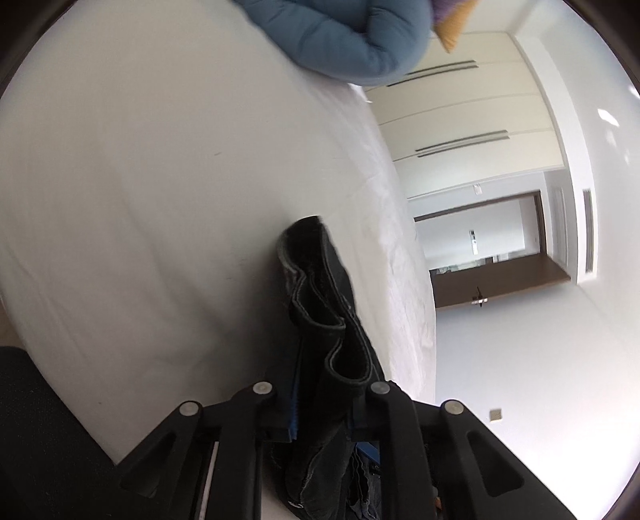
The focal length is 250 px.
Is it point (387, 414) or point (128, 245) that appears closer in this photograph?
point (387, 414)

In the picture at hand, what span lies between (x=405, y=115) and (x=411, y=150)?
38.7 centimetres

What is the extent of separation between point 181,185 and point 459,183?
2.67 m

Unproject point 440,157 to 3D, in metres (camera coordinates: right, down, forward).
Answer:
(1.209, -1.164, 2.065)

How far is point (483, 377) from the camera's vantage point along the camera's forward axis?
1.54 metres

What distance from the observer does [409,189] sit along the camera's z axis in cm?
237.0

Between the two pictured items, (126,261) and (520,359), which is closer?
(126,261)

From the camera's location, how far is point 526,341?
155.6 centimetres

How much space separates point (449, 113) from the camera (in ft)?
5.91

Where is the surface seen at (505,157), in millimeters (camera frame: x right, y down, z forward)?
(1879, -1176, 1750)

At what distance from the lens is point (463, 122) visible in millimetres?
1782

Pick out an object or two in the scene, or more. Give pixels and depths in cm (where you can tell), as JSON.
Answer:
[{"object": "sheet", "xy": [140, 180], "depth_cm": 10.1}, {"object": "pants", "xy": [320, 304]}]

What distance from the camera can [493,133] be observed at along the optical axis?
1692mm

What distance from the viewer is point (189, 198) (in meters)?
0.13

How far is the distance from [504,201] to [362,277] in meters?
3.42

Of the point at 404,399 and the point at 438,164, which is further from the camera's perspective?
the point at 438,164

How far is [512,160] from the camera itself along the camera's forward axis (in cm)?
172.7

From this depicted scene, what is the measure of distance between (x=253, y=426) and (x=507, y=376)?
85.28 inches
